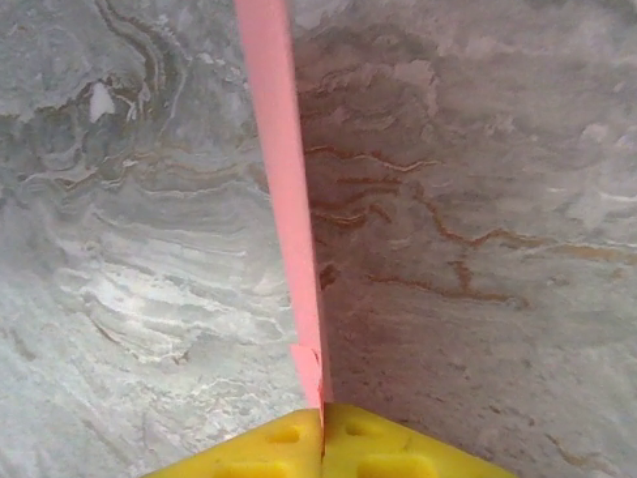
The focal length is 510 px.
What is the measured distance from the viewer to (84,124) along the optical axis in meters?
0.25

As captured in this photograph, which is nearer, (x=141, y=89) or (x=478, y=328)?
(x=478, y=328)

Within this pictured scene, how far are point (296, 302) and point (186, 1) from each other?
0.13 metres

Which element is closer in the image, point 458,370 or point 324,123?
point 458,370

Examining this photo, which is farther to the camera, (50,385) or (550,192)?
(50,385)

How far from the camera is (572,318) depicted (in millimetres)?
124

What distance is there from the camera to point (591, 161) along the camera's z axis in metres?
0.12

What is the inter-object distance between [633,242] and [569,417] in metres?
0.05

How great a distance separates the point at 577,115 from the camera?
0.12 metres

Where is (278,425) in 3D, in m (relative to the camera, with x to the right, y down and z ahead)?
(-0.006, 0.030, 0.083)

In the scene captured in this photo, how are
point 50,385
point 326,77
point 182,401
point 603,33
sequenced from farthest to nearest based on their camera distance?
point 50,385 > point 182,401 > point 326,77 > point 603,33

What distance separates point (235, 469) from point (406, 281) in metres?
0.09

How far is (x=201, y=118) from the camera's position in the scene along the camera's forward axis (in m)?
0.20

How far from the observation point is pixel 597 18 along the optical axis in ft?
0.38

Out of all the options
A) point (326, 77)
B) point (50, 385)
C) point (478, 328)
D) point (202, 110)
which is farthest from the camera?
point (50, 385)

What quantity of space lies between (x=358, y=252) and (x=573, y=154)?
67 millimetres

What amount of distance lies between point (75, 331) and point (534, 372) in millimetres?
235

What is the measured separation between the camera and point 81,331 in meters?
0.27

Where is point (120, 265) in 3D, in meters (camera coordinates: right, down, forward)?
(-0.094, 0.013, 0.242)

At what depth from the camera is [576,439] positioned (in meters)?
0.12

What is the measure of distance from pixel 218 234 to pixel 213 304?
29 mm

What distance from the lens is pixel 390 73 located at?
0.490 feet

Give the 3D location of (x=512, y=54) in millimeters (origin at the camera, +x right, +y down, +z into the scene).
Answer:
(49, -47, 128)
